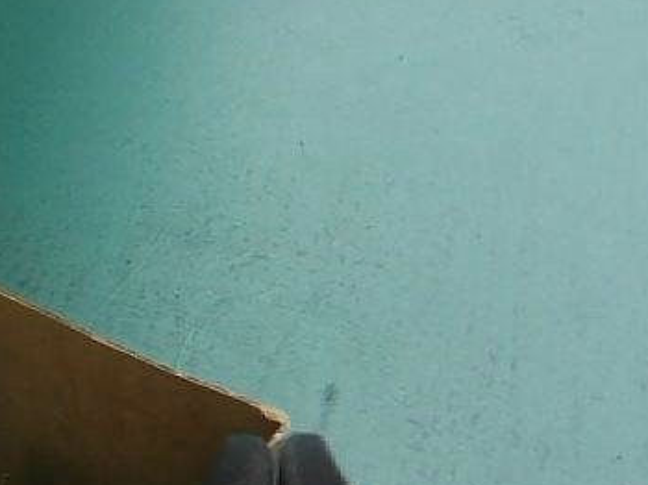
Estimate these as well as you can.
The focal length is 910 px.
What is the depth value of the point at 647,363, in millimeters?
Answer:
That's 454 millimeters.
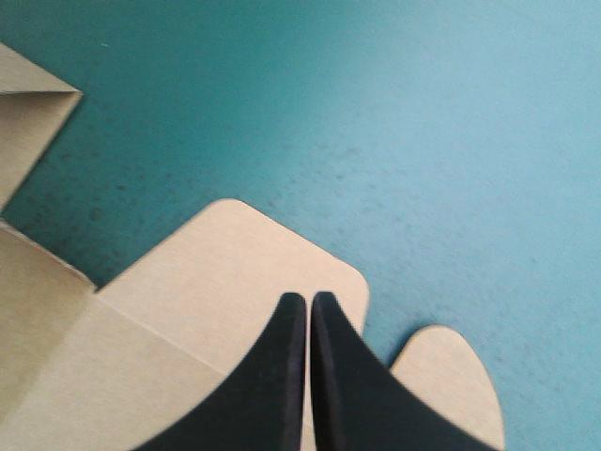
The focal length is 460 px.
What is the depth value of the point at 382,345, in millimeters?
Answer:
That's 305 millimeters.
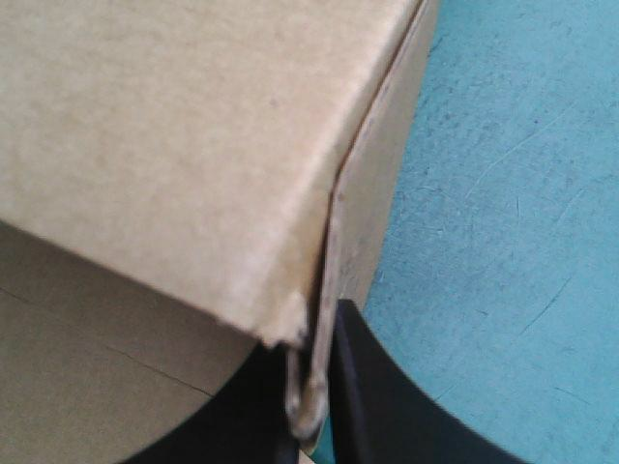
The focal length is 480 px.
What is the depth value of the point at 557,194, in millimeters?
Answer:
That's 276 millimeters.
